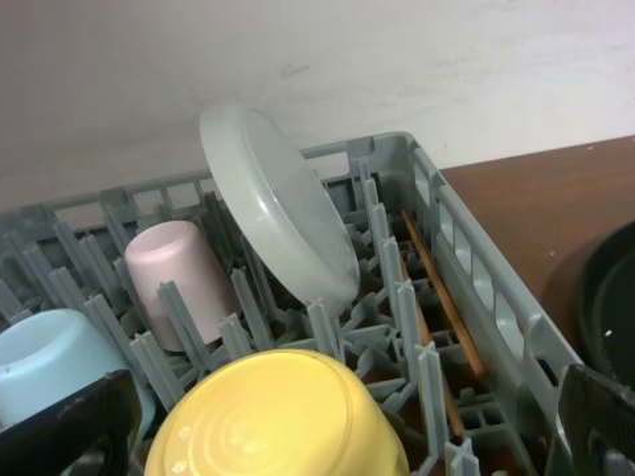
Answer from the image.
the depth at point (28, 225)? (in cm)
approx. 50.1 cm
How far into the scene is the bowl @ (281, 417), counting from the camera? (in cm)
approx. 17.7 cm
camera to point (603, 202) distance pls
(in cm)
approx. 44.1 cm
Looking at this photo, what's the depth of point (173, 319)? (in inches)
approx. 12.3 in
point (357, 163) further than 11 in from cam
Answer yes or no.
yes
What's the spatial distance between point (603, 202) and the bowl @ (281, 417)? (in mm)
approx. 434 mm
